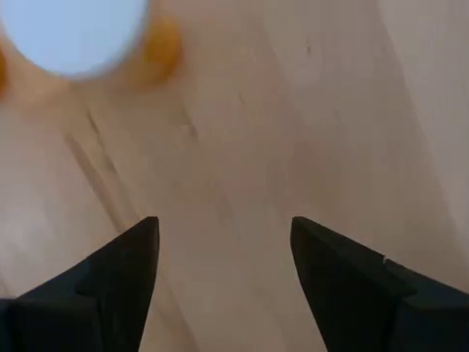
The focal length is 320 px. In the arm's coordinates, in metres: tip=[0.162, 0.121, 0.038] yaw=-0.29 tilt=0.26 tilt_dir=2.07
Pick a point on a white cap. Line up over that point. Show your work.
White cap: pixel (73, 35)
Spot straight below the gripper: (238, 195)
Gap right in the image ≈ -0.042 m
Gap up in the image ≈ 0.060 m
Image right, in the arm's axes = (cos(yaw), sin(yaw)) = (cos(-0.29), sin(-0.29)) = (0.958, -0.286)
Image up, in the arm's axes = (-sin(yaw), cos(yaw)) = (0.286, 0.958)
Move = gap right · image right + gap up · image up = -0.042 · (0.958, -0.286) + 0.060 · (0.286, 0.958) = (-0.023, 0.069) m
Goal = tip + move = (0.162, 0.121) + (-0.023, 0.069) = (0.139, 0.190) m
Distance to move = √((-0.023)² + 0.069²) = 0.073 m
Lined up to begin with (within 0.02 m)? 0.073 ≥ 0.02, so no
